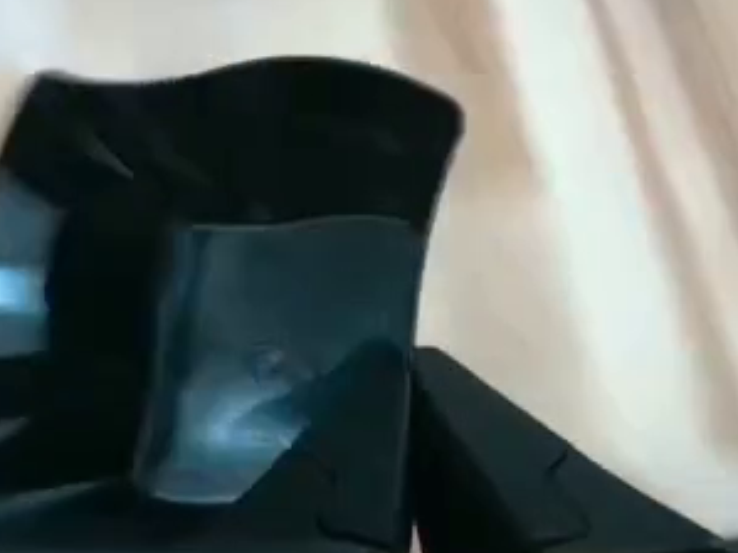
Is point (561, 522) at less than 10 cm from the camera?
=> yep
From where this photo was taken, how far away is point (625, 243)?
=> approximately 26.6 cm
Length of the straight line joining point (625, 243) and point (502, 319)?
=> approximately 5.1 cm
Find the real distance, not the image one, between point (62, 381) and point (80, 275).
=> approximately 3.5 cm
